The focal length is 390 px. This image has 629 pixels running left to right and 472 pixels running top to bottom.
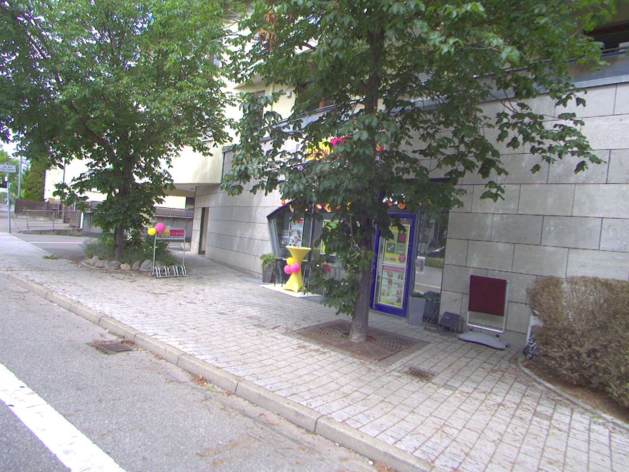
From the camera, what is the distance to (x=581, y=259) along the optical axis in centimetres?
646

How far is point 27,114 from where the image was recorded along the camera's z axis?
9.86 m

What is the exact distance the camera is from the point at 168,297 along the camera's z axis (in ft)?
26.1

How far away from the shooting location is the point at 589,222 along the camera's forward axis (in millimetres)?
6406

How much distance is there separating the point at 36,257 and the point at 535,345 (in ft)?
43.7

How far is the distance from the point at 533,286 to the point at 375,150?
327cm

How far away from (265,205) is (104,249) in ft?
15.8

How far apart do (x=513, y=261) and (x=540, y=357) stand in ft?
5.25

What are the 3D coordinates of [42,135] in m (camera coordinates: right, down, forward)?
(-6.77, -2.39, 9.53)

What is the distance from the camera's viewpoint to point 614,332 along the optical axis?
15.0 feet

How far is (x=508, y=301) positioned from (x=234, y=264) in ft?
29.5

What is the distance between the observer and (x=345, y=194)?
16.9ft

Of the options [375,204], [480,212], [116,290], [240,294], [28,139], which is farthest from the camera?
[28,139]

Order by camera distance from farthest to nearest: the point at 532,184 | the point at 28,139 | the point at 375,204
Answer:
the point at 28,139 > the point at 532,184 > the point at 375,204

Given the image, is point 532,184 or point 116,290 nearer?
point 532,184

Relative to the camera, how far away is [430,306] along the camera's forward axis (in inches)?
324

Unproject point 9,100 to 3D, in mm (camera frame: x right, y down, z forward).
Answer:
(-6873, -2928, 8622)

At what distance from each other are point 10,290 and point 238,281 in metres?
5.22

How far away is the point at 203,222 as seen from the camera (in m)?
17.1

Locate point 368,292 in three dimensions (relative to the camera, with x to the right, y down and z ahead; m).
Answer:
(0.88, 0.89, 6.29)

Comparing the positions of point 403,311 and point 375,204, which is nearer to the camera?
point 375,204

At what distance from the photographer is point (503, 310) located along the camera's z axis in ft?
22.1

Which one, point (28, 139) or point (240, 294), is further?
point (28, 139)
